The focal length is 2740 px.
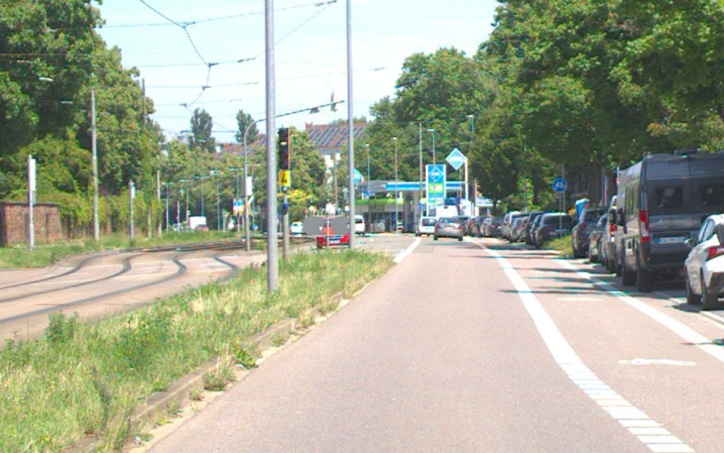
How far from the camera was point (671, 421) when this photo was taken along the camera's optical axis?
1952 centimetres

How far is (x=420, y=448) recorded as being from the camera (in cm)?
1719

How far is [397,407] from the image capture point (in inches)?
813

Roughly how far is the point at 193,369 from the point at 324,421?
3.09 meters

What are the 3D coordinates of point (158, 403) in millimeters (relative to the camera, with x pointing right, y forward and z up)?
(-1392, 18794, -1204)

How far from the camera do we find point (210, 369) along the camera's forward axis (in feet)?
74.5

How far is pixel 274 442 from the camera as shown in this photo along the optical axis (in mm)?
17547

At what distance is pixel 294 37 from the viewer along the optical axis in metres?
42.4

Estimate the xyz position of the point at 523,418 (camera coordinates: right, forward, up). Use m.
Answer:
(1.17, 19.81, -1.38)

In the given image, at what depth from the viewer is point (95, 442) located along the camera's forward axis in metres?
15.9

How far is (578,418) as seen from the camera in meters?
19.8

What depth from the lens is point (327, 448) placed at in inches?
676

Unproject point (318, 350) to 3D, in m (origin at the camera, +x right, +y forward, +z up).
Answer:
(-0.45, 28.21, -1.27)
